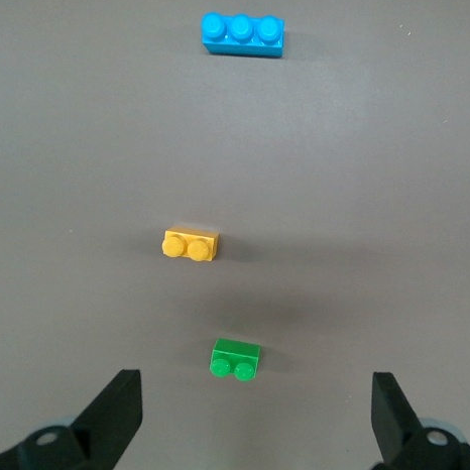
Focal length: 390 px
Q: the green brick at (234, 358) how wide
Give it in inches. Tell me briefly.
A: My estimate is 2.4 inches.
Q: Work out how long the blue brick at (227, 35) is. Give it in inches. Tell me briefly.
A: Approximately 3.7 inches.
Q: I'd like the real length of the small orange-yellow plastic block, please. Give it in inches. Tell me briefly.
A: I'd guess 2.5 inches.
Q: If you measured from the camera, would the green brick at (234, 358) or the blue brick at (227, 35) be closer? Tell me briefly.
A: The blue brick sits closer.
